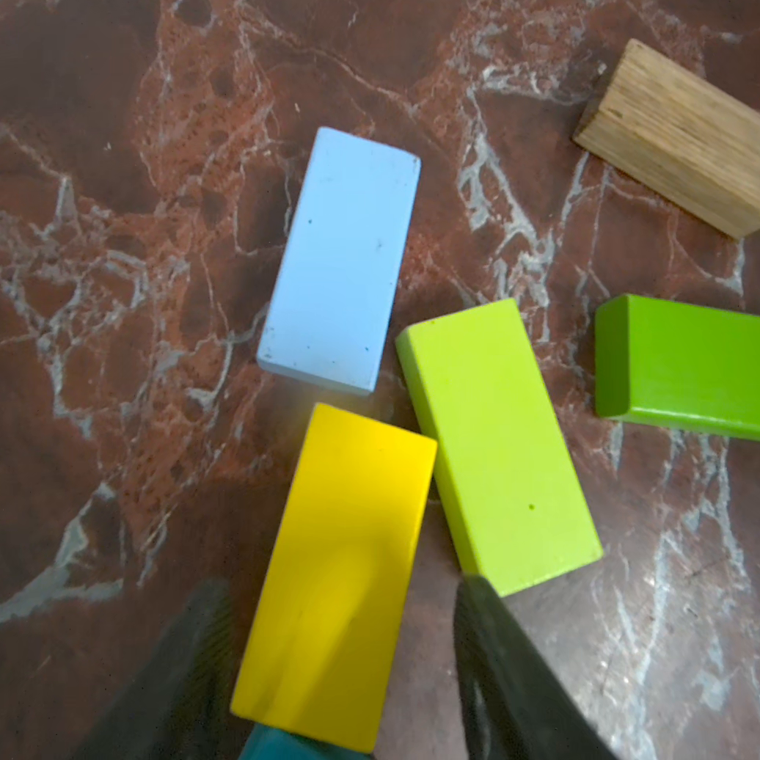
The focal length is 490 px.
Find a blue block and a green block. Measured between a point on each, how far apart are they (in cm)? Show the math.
Blue block: at (334, 293), depth ≈ 12.1 cm
Green block: at (700, 370), depth ≈ 12.8 cm
Offset in the image plane ≈ 9.7 cm
Depth offset = 12.8 - 12.1 = 0.7 cm
Straight-line distance = sqrt(offset in the image plane^2 + depth offset^2) = sqrt(9.7^2 + 0.7^2) = 9.7 cm
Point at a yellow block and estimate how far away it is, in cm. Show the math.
Pixel: (314, 676)
Edges: (270, 559), (405, 595)
Size in pixels = sqrt((405 - 270)^2 + (595 - 559)^2) = 140 px
Actual size ≈ 3.1 cm
Distance = focal length * actual size / size in pixels = 490 * 3.1 / 140 = 10.8 cm
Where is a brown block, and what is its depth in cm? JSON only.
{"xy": [700, 147], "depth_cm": 14.4}
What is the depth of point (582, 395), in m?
0.138
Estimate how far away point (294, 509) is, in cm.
11.0
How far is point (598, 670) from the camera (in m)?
0.122
